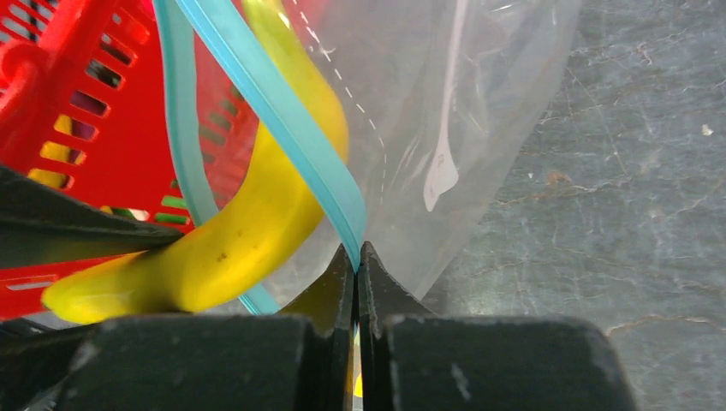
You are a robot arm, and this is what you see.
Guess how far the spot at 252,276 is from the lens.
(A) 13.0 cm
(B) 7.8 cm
A
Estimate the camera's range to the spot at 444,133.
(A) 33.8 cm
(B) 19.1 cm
A
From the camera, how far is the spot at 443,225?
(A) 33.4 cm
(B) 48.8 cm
A
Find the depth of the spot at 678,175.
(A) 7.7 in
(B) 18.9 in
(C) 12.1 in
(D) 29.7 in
C
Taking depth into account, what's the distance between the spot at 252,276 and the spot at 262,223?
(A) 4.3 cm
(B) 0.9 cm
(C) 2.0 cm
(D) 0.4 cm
C
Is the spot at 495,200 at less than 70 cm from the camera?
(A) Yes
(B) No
A
